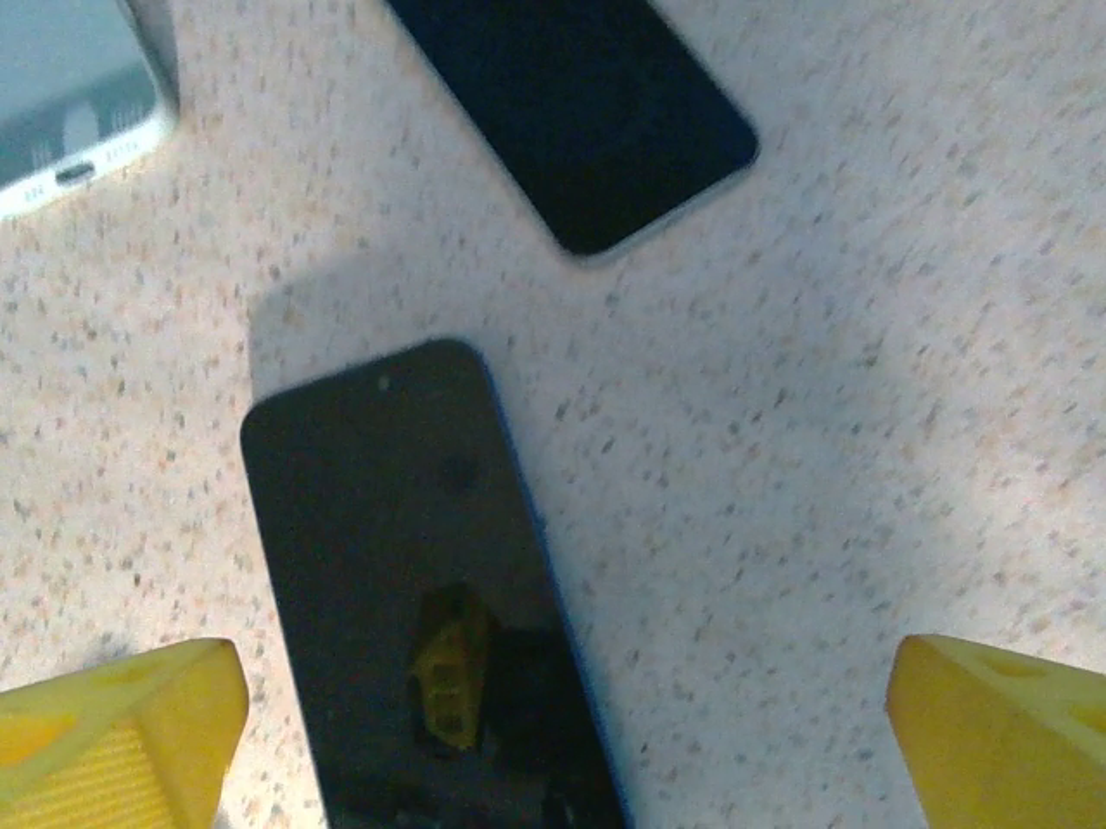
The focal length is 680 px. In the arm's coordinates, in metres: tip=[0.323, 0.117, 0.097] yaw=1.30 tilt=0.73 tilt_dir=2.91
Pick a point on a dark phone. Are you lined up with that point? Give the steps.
Dark phone: pixel (590, 99)
Going straight down, the gripper lands at: (577, 642)
Error right in the image ≈ 0.007 m
Error up in the image ≈ 0.155 m
Image right, in the arm's axes = (cos(yaw), sin(yaw)) = (cos(1.30), sin(1.30)) = (0.267, 0.964)
Image up, in the arm's axes = (-sin(yaw), cos(yaw)) = (-0.964, 0.267)
Move = error right * image right + error up * image up = 0.007 * (0.267, 0.964) + 0.155 * (-0.964, 0.267) = (-0.148, 0.048) m
Target = tip + move = (0.323, 0.117) + (-0.148, 0.048) = (0.175, 0.165) m
Distance to move = sqrt((-0.148)^2 + 0.048^2) = 0.156 m
Lined up (within 0.02 m)? 0.156 >= 0.02, so no
